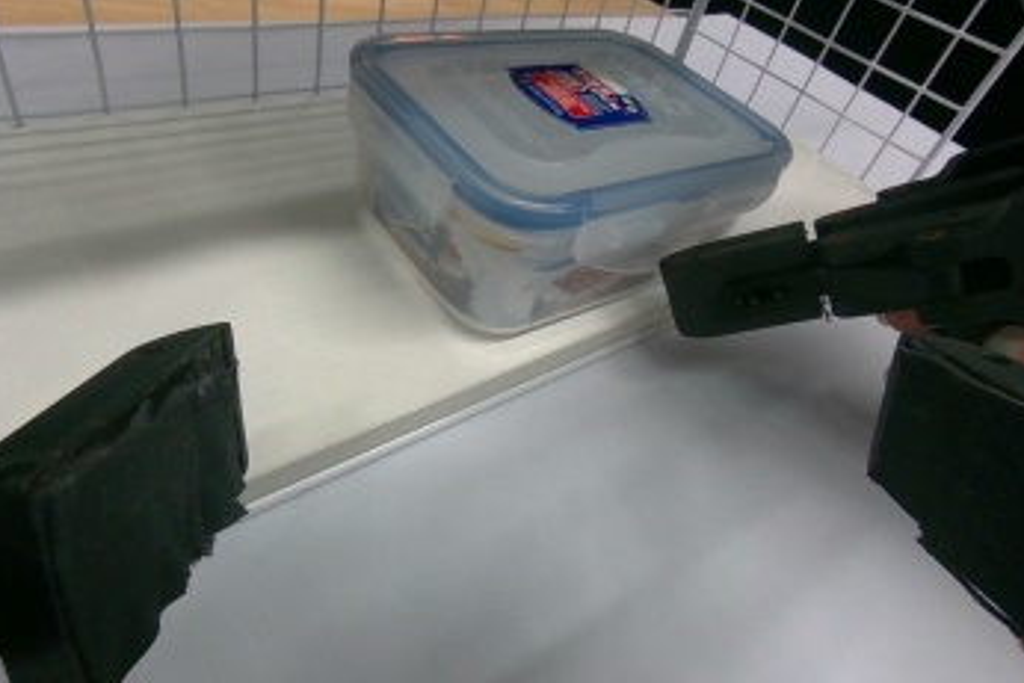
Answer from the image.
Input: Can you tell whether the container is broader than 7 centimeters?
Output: yep
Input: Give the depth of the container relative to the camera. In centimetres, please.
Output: 17.8
